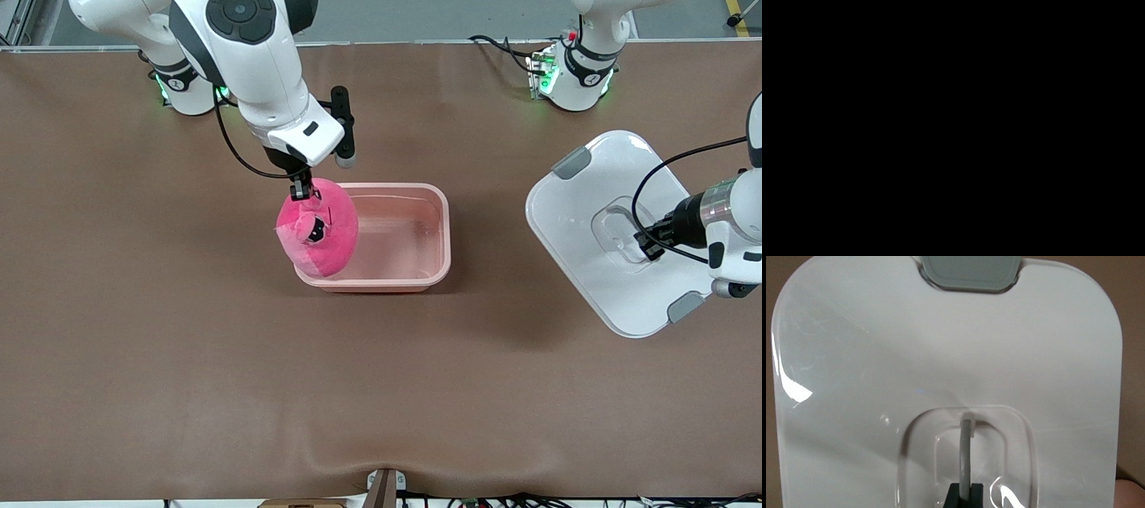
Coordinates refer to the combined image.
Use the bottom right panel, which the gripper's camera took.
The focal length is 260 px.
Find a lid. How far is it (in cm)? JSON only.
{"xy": [1046, 346], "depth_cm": 17.1}
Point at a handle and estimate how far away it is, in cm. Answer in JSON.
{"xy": [964, 454], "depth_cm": 15.4}
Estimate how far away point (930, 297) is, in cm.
15.8
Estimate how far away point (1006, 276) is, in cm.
15.9
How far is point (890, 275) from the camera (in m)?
0.153
